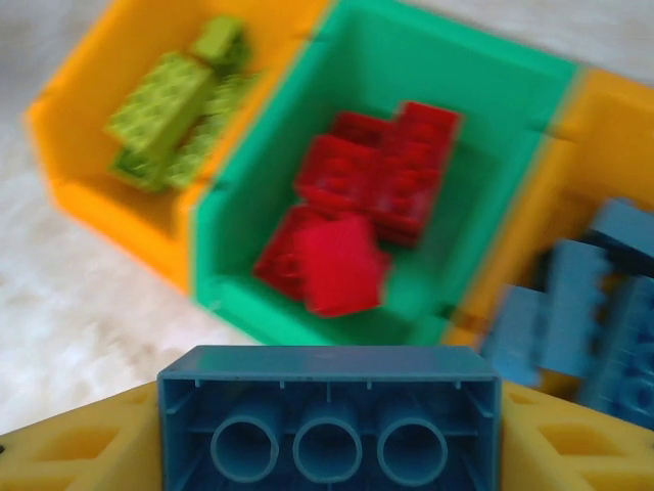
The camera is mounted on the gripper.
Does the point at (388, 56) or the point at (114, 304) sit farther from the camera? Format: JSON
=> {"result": "point at (114, 304)"}
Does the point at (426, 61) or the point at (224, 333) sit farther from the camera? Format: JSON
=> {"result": "point at (224, 333)"}
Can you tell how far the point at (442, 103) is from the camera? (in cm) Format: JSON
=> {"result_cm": 22.1}
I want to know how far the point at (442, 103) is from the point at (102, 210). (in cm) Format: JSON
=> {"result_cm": 20.5}
